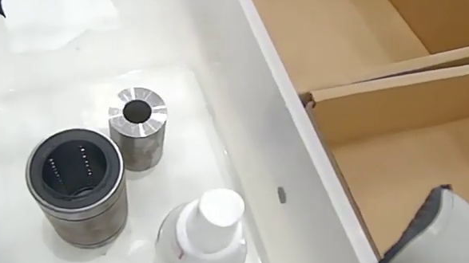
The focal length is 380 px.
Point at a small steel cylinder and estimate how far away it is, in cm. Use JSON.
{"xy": [139, 128], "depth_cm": 23.9}
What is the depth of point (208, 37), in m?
0.29
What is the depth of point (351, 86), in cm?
24.2
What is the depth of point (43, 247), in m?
0.25
